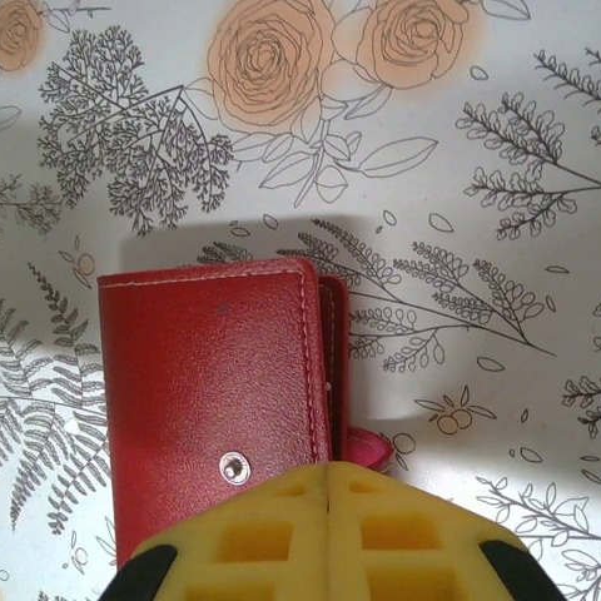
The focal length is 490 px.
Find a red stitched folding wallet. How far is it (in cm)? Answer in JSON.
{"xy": [226, 356], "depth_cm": 12.2}
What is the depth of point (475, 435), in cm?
12.2
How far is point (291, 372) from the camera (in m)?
0.12
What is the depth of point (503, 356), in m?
0.12
